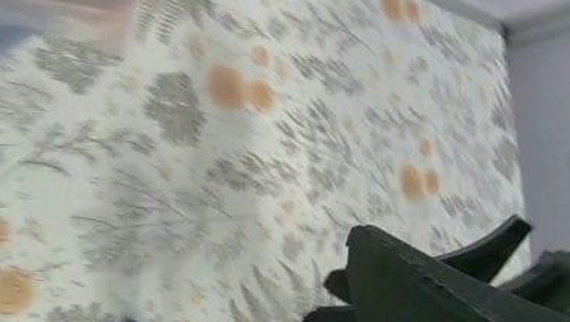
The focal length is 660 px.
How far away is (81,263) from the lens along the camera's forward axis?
16.74 inches

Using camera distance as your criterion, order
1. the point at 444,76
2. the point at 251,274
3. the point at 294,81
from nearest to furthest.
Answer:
the point at 251,274 → the point at 294,81 → the point at 444,76

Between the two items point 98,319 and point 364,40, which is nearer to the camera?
point 98,319

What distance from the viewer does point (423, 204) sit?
2.405ft

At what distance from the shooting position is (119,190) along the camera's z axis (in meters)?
0.457

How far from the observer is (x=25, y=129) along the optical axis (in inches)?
16.22

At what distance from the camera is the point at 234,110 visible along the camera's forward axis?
55.7cm

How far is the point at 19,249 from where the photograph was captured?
1.294 ft

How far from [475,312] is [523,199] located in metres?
0.844

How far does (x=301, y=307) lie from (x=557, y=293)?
303 millimetres

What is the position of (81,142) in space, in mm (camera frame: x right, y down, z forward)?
(-143, -13, 442)

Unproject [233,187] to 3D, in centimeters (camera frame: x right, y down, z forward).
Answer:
(-4.4, 2.2, 53.8)

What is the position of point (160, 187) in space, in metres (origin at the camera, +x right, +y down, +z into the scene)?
(-0.094, 0.020, 0.485)

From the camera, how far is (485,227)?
81.7 centimetres

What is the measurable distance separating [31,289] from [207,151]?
0.185 metres

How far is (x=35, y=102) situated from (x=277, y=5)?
0.277 metres

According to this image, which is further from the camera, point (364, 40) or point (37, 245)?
point (364, 40)

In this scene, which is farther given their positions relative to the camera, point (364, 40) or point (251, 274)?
point (364, 40)

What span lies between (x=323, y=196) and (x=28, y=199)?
290 mm

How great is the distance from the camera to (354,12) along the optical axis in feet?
2.327

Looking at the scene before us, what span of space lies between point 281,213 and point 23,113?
24.6 centimetres

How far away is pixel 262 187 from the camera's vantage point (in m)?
0.562

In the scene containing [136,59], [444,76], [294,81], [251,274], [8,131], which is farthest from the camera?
[444,76]
